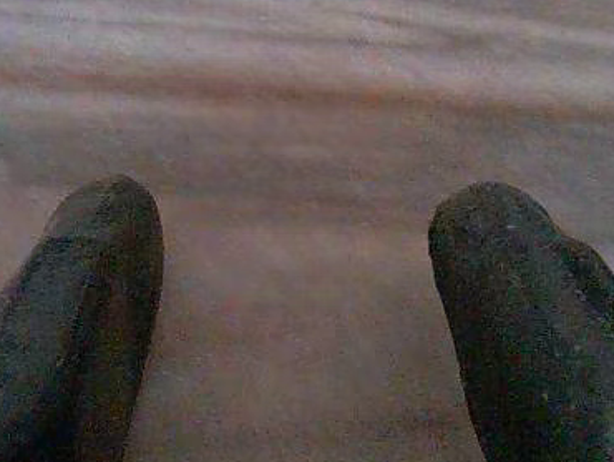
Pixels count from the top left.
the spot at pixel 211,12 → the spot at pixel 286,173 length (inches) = 2.2
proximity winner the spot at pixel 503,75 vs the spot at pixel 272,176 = spot at pixel 272,176
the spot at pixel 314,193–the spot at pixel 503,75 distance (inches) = 2.9
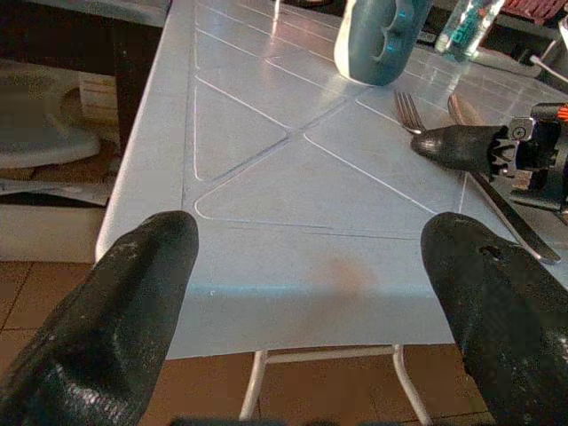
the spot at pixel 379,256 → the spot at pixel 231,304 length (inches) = 2.8
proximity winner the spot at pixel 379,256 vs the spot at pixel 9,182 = spot at pixel 379,256
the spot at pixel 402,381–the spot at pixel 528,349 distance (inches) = 34.9
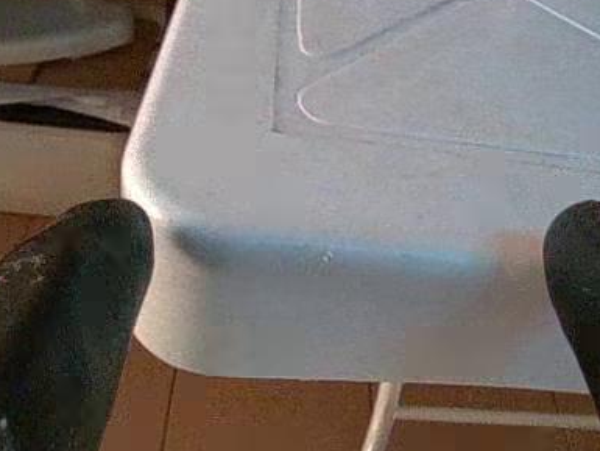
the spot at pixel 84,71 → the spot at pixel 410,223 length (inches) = 34.3
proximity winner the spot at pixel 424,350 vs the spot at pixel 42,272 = spot at pixel 42,272
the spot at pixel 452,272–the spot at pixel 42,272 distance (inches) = 2.8
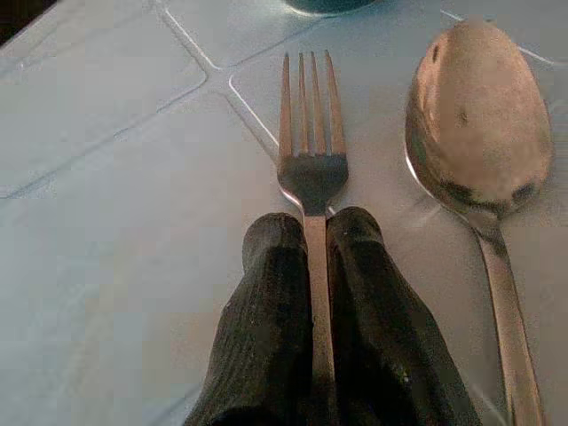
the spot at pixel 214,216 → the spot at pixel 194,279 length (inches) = 0.9
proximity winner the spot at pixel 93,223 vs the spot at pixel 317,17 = spot at pixel 93,223
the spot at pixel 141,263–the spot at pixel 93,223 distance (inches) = 1.1
